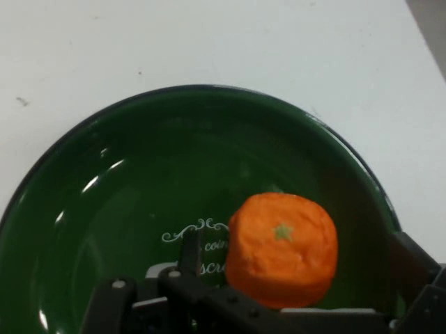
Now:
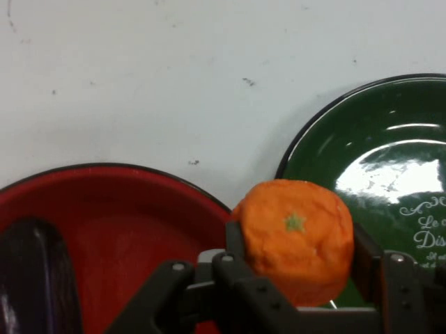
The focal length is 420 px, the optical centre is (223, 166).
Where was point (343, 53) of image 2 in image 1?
[128, 64]
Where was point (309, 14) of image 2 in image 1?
[95, 22]
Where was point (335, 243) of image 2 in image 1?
moved
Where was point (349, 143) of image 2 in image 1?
[115, 166]
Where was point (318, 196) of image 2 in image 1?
moved
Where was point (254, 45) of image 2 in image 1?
[30, 59]
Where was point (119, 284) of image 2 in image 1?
out of view
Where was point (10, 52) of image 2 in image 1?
out of view
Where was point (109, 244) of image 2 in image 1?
out of view
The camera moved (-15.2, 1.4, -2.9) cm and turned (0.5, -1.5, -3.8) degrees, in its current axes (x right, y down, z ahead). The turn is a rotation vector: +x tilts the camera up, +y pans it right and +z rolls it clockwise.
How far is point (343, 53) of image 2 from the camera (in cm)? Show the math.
Same point in image 1: (128, 64)
Lens distortion: small
Without the rotation = (128, 64) rotated by (-0.5, 1.5, 3.8) degrees = (146, 63)
Shift in x = 146 - 343 = -197 px
Pixels from centre = 146 - 223 = -77 px
Depth = (focal length * move right - pixels from centre * move ahead) / shift = (420 * (-15.2) - (-77) * (-2.9)) / (-197) = (-6384 - 223.3) / (-197) = -6607.3 / (-197) = 33.5 cm
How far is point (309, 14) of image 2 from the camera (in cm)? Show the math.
Same point in image 1: (95, 22)
Lens distortion: small
Without the rotation = (95, 22) rotated by (-0.5, 1.5, 3.8) degrees = (117, 19)
Shift in x = 117 - 309 = -192 px
Pixels from centre = 117 - 223 = -106 px
Depth = (focal length * move right - pixels from centre * move ahead) / shift = (420 * (-15.2) - (-106) * (-2.9)) / (-192) = (-6384 - 307.4) / (-192) = -6691.4 / (-192) = 34.9 cm
